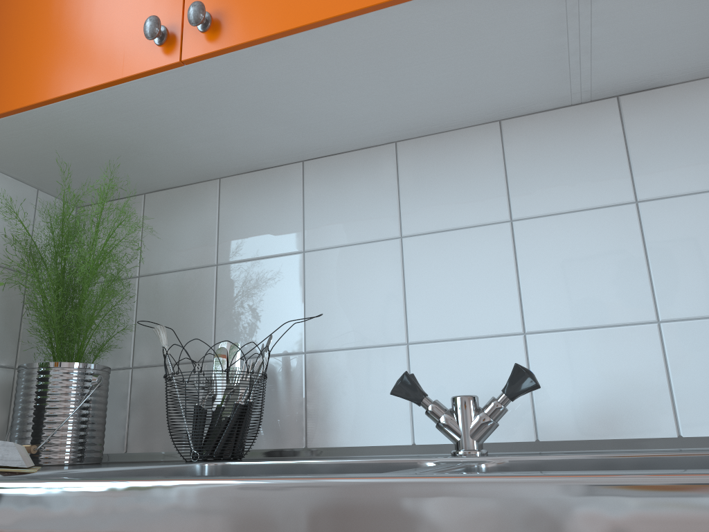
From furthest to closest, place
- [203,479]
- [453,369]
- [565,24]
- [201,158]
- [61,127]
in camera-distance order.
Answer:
[201,158] → [61,127] → [453,369] → [565,24] → [203,479]

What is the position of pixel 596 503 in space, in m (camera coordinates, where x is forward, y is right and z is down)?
(0.27, 0.12, 0.11)

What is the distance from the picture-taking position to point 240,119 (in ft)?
3.40

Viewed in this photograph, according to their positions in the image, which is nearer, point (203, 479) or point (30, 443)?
point (203, 479)

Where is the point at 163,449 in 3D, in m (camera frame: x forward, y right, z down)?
(1.13, -0.32, 0.35)

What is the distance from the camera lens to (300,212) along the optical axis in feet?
3.80

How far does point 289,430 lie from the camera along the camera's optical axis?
1.05 metres

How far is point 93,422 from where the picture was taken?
40.5 inches

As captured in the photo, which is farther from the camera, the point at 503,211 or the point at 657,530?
the point at 503,211

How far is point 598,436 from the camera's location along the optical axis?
874 mm

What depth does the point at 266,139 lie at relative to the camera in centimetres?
111

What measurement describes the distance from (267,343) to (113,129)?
45 centimetres

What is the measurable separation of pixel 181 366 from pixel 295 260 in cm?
30

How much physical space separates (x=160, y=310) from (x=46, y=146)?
1.21ft

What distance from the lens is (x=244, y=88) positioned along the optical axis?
95 centimetres

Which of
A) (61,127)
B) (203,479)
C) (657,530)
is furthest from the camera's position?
(61,127)

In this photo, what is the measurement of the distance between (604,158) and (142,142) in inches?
30.9

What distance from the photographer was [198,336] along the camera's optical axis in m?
1.17

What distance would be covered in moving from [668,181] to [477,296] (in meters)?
0.33

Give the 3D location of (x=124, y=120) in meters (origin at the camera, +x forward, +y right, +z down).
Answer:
(1.03, -0.35, -0.23)

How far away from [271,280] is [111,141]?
38cm

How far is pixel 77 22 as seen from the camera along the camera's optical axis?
987mm

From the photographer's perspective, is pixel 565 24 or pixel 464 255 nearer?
pixel 565 24
